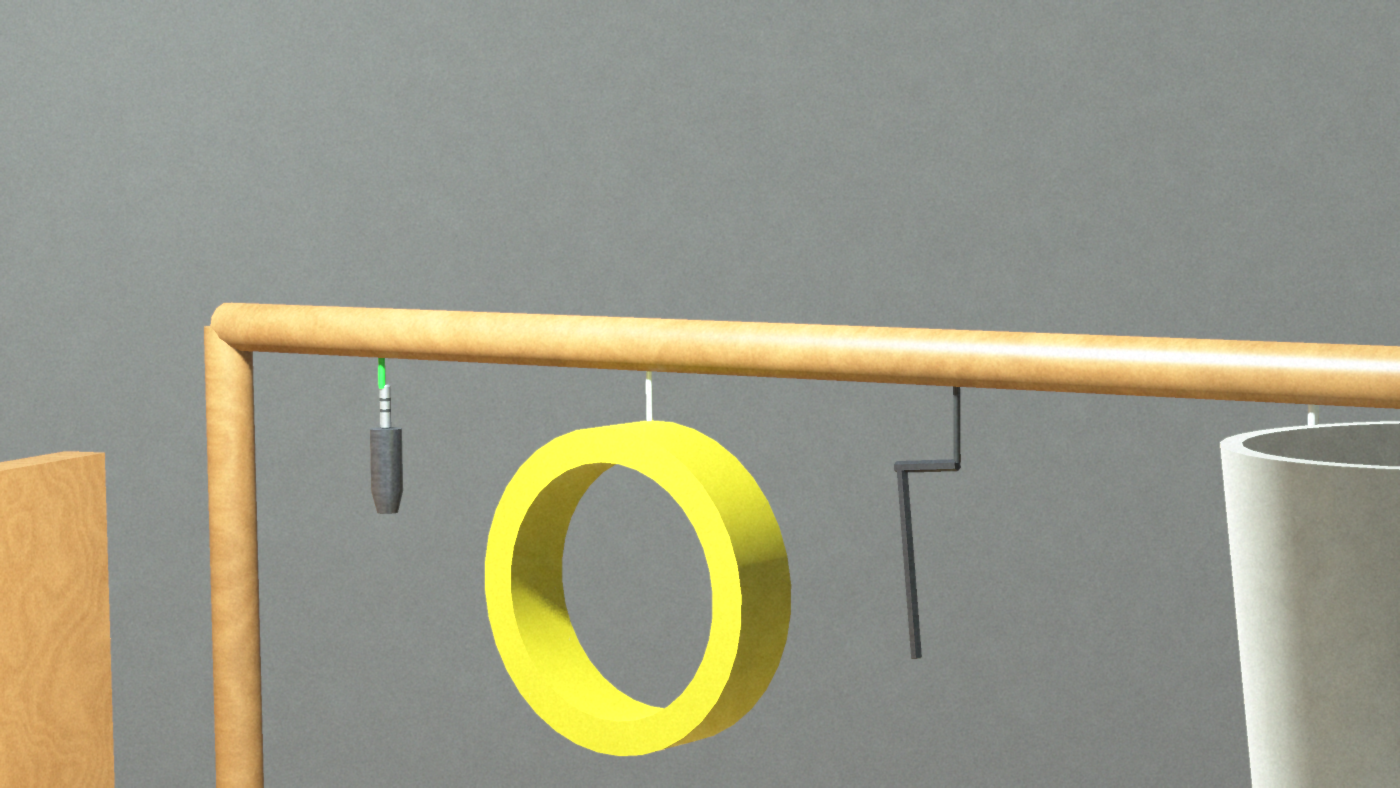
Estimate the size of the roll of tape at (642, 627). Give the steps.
Actual size ≈ 9.4 cm
Edge pixels: (616, 425), (659, 749)
Size in pixels = √((659 − 616)² + (749 − 425)²) = 327 px
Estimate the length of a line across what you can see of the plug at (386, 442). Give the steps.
Actual size ≈ 4.1 cm
Edge pixels: (386, 384), (386, 513)
Size in pixels = 513 − 384 = 129 px
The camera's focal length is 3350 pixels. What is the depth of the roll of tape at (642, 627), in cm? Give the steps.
Depth = focal length × actual size ÷ size in pixels = 3350 × 9.4 ÷ 327 = 96.3 cm
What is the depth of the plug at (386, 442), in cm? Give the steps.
Depth = focal length × actual size ÷ size in pixels = 3350 × 4.1 ÷ 129 = 106.5 cm
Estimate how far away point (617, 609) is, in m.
4.030
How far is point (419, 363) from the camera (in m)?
3.968
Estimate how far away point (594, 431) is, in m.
0.975
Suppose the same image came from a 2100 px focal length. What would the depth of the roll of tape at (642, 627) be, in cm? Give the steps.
Depth = focal length × actual size ÷ size in pixels = 2100 × 9.4 ÷ 327 = 60.4 cm
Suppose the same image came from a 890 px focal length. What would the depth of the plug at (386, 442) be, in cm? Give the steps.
Depth = focal length × actual size ÷ size in pixels = 890 × 4.1 ÷ 129 = 28.3 cm
